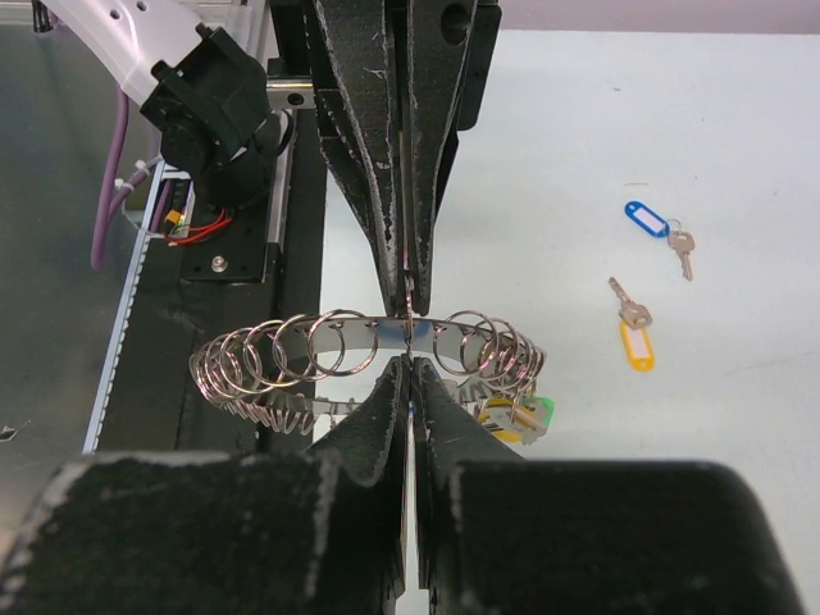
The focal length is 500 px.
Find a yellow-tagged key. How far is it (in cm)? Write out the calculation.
Location: (636, 338)
Edge pixels: (633, 329), (644, 370)
Apparent size = √((644 - 633)² + (370 - 329)²) = 42 px
Physical size ≈ 3.6 cm
Distance = focal length · physical size / apparent size = 500 · 3.6 / 42 = 42.9 cm
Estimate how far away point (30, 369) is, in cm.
39.9
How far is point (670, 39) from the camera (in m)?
0.610
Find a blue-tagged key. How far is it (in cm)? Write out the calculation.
Location: (636, 210)
Edge pixels: (626, 204), (666, 234)
Apparent size = √((666 - 626)² + (234 - 204)²) = 50 px
Physical size ≈ 4.7 cm
Distance = focal length · physical size / apparent size = 500 · 4.7 / 50 = 47.0 cm
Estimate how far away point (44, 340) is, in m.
0.411
